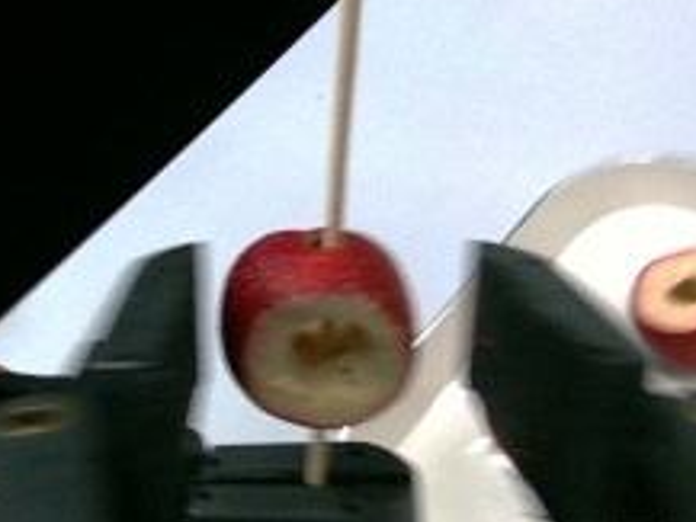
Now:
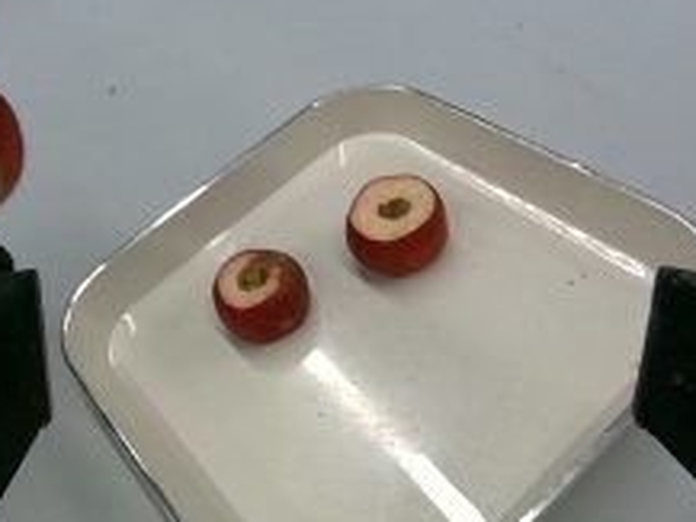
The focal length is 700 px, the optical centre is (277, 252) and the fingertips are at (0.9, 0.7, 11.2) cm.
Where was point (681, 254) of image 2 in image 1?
out of view
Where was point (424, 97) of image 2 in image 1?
[683, 159]
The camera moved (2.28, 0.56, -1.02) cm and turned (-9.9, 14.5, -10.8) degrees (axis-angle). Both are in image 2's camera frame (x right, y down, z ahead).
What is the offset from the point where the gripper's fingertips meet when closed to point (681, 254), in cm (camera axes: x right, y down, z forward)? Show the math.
Match in image 1: out of view, so can't triangulate
Depth by eye ≈ 18.3 cm
Right of the camera = (x - centre x) * depth / focal length = (681 - 277) * 18.3 / 700 = 10.6 cm
Down from the camera = (y - centre y) * depth / focal length = (254 - 252) * 18.3 / 700 = 0.1 cm
From the fingertips = (right, down, depth) - fingertips = (10.6, 0.1, 18.3) - (0.9, 0.7, 11.2) = (9.7, -0.6, 7.1) cm
Between the fingers? no
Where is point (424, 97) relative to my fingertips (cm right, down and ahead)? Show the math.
Match in image 1: (683, 159)
Lens distortion: small
Corrected for the turn = (683, 159) rotated by (9.9, -14.5, 10.8) degrees = (501, 106)
Disparity in x = 501 - 424 = 77 px
Pixels from centre = 501 - 277 = 224 px
Depth = (focal length * move right - pixels from centre * move ahead) / disparity = (700 * 2.28 - 224 * (-1.02)) / 77 = (1596 - (-228.48)) / 77 = 1824.48 / 77 = 23.7 cm
Right of the camera = (x - centre x) * depth / focal length = (424 - 277) * 23.7 / 700 = 5.0 cm
Down from the camera = (y - centre y) * depth / focal length = (97 - 252) * 23.7 / 700 = -5.2 cm
From the fingertips = (right, down, depth) - fingertips = (5.0, -5.2, 23.7) - (0.9, 0.7, 11.2) = (4.1, -5.9, 12.5) cm
Between the fingers? no
